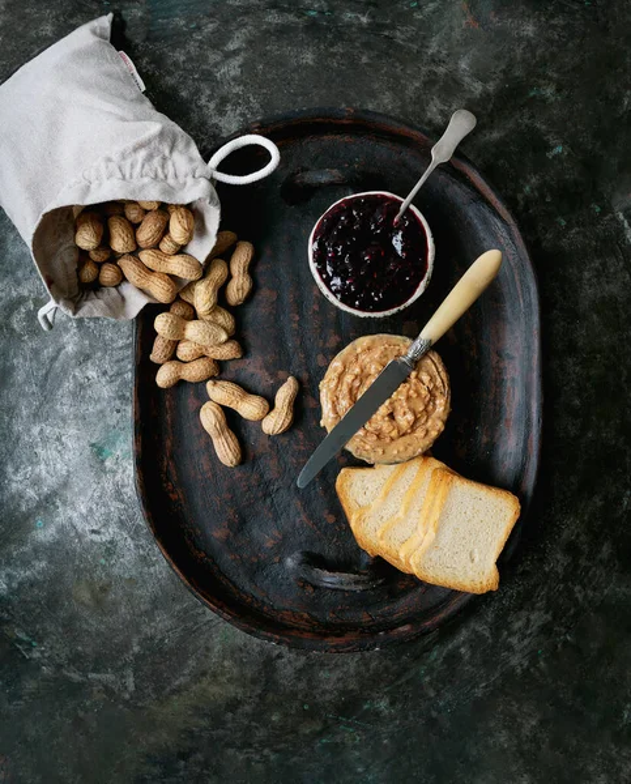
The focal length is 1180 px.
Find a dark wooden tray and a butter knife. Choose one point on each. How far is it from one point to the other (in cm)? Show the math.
Dark wooden tray: at (299, 335), depth: about 78.4 cm
Butter knife: at (405, 363), depth: about 72.7 cm
Difference in the image plane: about 6.9 cm
Depth difference = 78.4 - 72.7 = 5.7 cm
Total distance = sqrt(difference in the image plane^2 + depth difference^2) = sqrt(6.9^2 + 5.7^2) = 8.9 cm
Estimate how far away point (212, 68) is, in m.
0.841
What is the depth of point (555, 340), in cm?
83.6
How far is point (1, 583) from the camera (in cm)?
87.9
